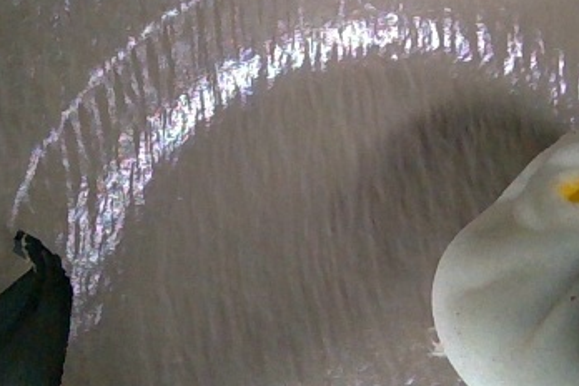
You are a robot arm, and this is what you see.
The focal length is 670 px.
[request] In the wrist camera image, what side-to-side and up-down translation aligns the tool tip with the plate seen at (247, 79)? Measure in cm.
[reply] 1.5 cm to the left and 0.6 cm up in the gripper frame.
[request] The plate seen at (247, 79): how far in front of the fingers, along the direction the hand points? Measure in cm.
[reply] The plate seen at (247, 79): 5.5 cm.
